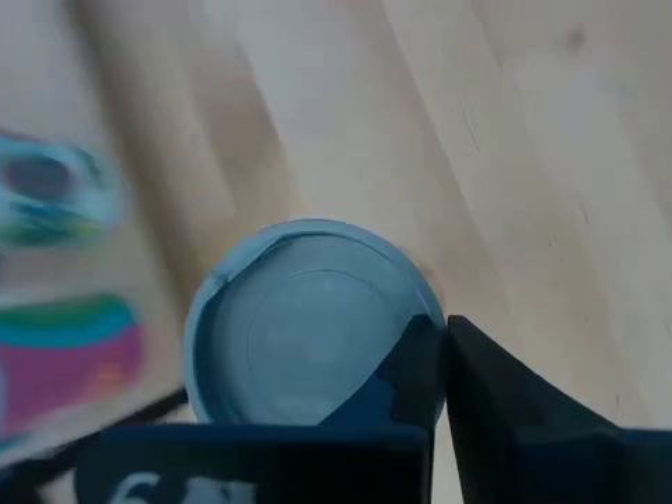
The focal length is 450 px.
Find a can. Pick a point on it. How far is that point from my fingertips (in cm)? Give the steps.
Where the fingertips would meet: pixel (436, 336), depth ~ 11.0 cm
Can: pixel (31, 191), depth ~ 21.8 cm
Forward = object depth - fingertip depth = 21.8 - 11.0 = 10.8 cm
Right of the fingertips ~ -18.7 cm
Down from the fingertips ~ -5.1 cm
Distance = sqrt(forward**2 + right**2 + down**2) = sqrt(10.8**2 + (-18.7)**2 + (-5.1)**2) = 22.2 cm
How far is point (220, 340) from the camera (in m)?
0.12
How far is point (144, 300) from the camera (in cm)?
26.8
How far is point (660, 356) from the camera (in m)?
0.25
